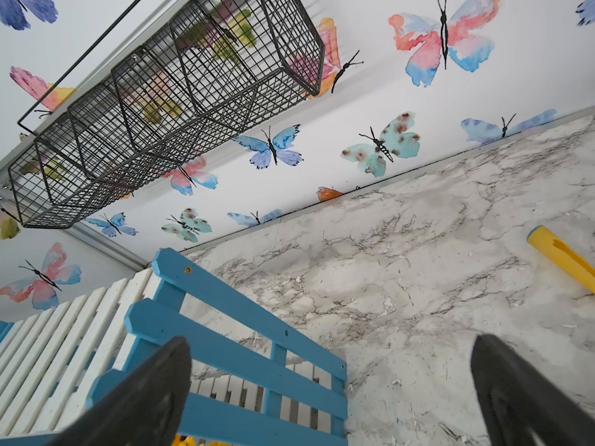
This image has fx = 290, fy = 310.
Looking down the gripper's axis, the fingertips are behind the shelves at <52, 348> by 100 mm.
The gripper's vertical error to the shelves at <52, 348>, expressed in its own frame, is 137 mm down.
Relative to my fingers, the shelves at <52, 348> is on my left.
